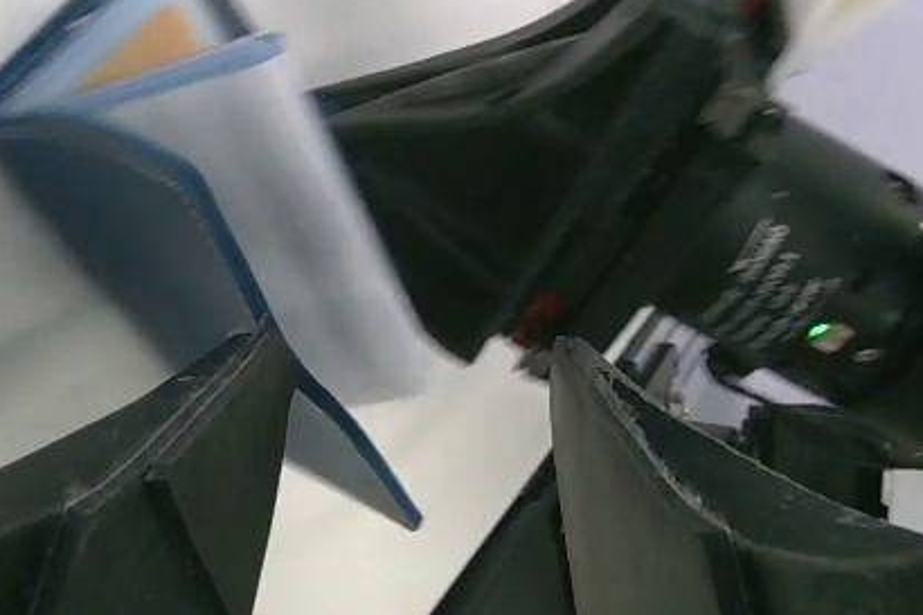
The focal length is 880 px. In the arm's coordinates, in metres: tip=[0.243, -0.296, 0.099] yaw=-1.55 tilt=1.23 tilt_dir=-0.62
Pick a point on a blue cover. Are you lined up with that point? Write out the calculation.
Blue cover: at (131, 208)
Where the gripper would land if lowered straight down: (66, 312)
Offset right in the image ~ -0.002 m
Offset up in the image ~ 0.023 m
Image right, in the arm's axes = (cos(yaw), sin(yaw)) = (cos(-1.55), sin(-1.55)) = (0.021, -1.000)
Image up, in the arm's axes = (-sin(yaw), cos(yaw)) = (1.000, 0.021)
Move = offset right * image right + offset up * image up = -0.002 * (0.021, -1.000) + 0.023 * (1.000, 0.021) = (0.023, 0.002) m
New position = tip + move = (0.243, -0.296) + (0.023, 0.002) = (0.266, -0.294) m
Distance to move = sqrt(0.023**2 + 0.002**2) = 0.023 m
Lined up (within 0.02 m)? 0.023 >= 0.02, so no
